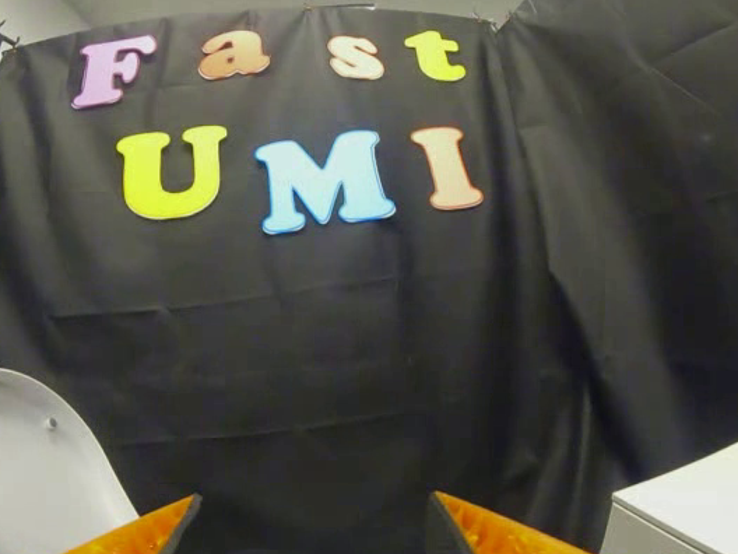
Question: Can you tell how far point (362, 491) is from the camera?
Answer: Its depth is about 112.6 centimetres.

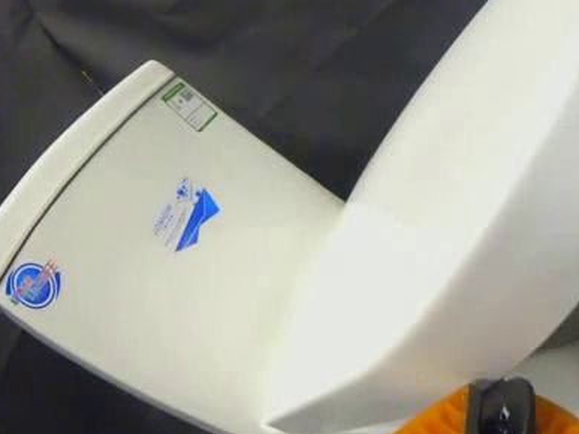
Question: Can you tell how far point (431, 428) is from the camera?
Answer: Its depth is about 11.4 centimetres.

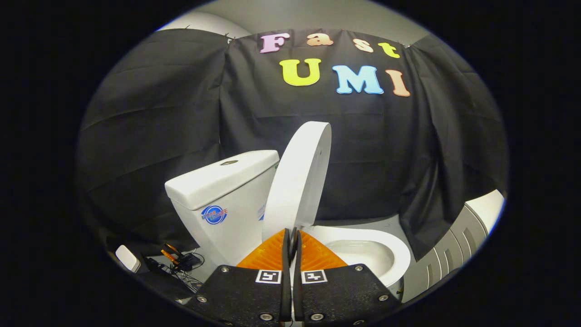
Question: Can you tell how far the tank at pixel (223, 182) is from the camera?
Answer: Its depth is about 25.2 centimetres.

